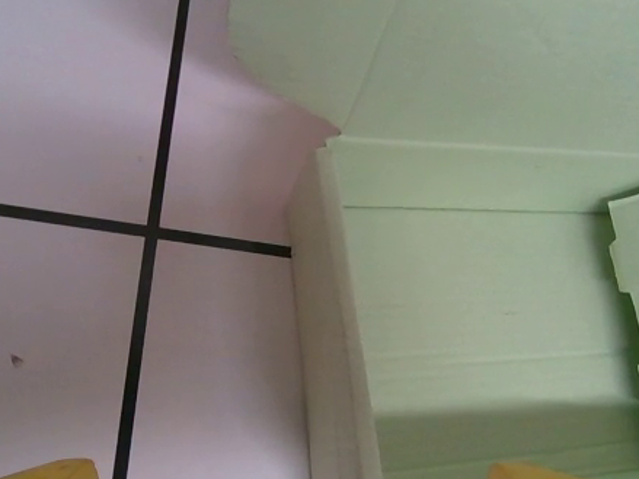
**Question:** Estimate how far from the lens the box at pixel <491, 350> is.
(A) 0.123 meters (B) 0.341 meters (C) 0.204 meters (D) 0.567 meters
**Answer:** (C) 0.204 meters

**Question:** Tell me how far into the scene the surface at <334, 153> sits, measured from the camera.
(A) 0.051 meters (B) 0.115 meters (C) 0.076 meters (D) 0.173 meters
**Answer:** (D) 0.173 meters

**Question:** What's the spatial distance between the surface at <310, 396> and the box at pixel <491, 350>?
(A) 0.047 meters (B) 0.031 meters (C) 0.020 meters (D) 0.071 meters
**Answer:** (D) 0.071 meters

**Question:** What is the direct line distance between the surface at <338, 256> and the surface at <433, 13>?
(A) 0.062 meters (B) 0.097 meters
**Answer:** (A) 0.062 meters

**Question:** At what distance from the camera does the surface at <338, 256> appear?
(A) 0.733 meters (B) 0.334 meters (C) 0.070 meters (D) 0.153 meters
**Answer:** (D) 0.153 meters

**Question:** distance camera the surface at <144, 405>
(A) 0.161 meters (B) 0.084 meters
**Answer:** (A) 0.161 meters

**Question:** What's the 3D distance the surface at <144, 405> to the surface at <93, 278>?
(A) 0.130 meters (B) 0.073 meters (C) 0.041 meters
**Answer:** (C) 0.041 meters

